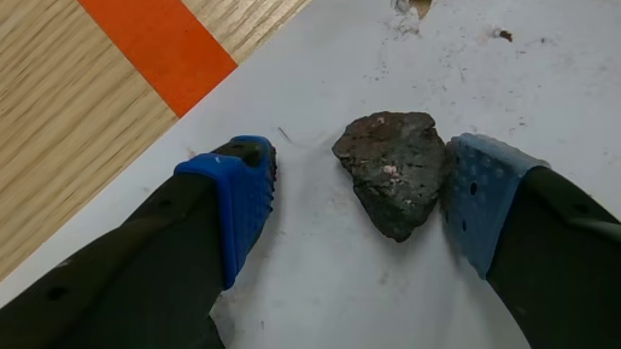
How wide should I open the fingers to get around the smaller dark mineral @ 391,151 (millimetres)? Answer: Approximately 21 millimetres
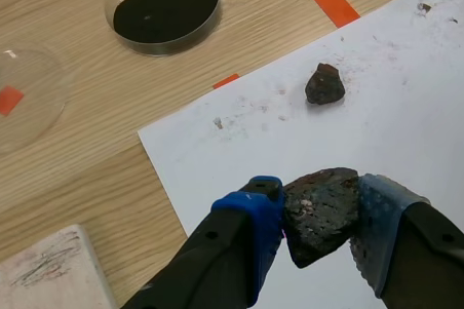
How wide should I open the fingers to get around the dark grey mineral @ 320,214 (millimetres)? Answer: Approximately 24 millimetres
